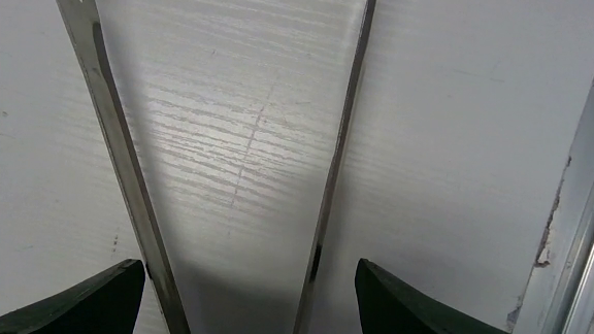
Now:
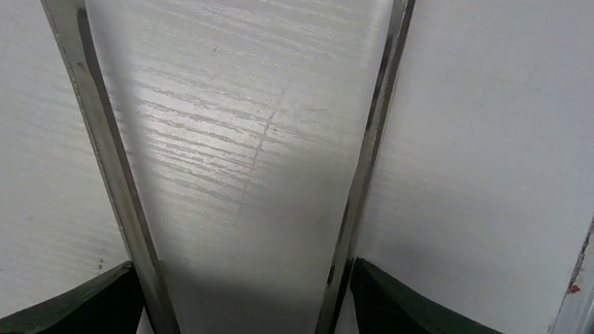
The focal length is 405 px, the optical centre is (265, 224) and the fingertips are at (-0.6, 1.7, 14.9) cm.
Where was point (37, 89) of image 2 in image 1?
[63, 90]
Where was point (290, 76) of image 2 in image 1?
[278, 74]
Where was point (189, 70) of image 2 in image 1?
[190, 71]
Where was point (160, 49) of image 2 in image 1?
[166, 55]
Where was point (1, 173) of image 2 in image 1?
[33, 163]
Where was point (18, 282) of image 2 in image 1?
[46, 257]
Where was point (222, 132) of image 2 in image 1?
[219, 124]
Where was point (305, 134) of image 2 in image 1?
[292, 124]
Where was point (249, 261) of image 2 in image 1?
[244, 237]
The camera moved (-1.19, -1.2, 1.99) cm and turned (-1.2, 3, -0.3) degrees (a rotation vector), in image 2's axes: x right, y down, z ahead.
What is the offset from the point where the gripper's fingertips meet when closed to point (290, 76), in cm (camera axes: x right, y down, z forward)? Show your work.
Same point in image 1: (278, 74)
Lens distortion: small
Without the rotation = (278, 74) rotated by (1.2, -3, 0.3) degrees = (258, 64)
Disparity in x = 258 − 290 = -32 px
Pixels from centre = 258 − 265 = -7 px
Depth = (focal length × move right − pixels from centre × move ahead) / disparity = (405 × (-1.19) − (-7) × 1.99) / (-32) = (-481.95 − (-13.93)) / (-32) = -468.02 / (-32) = 14.6 cm
Right of the camera = (x − centre x) × depth / focal length = (290 − 265) × 14.6 / 405 = 0.9 cm
Down from the camera = (y − centre y) × depth / focal length = (76 − 224) × 14.6 / 405 = -5.3 cm
From the fingertips = (right, down, depth) − fingertips = (0.9, -5.3, 14.6) − (-0.6, 1.7, 14.9) = (1.5, -7.0, -0.3) cm
Would closing now pinch that exact spot? no
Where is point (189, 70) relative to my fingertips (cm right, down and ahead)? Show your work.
Same point in image 1: (190, 71)
Lens distortion: small
Without the rotation = (190, 71) rotated by (1.2, -3, 0.3) degrees = (168, 59)
Disparity in x = 168 − 189 = -21 px
Pixels from centre = 168 − 265 = -97 px
Depth = (focal length × move right − pixels from centre × move ahead) / disparity = (405 × (-1.19) − (-97) × 1.99) / (-21) = (-481.95 − (-193.03)) / (-21) = -288.92 / (-21) = 13.8 cm
Right of the camera = (x − centre x) × depth / focal length = (189 − 265) × 13.8 / 405 = -2.6 cm
Down from the camera = (y − centre y) × depth / focal length = (70 − 224) × 13.8 / 405 = -5.2 cm
From the fingertips = (right, down, depth) − fingertips = (-2.6, -5.2, 13.8) − (-0.6, 1.7, 14.9) = (-2.0, -6.9, -1.1) cm
Would closing now pinch that exact spot? no
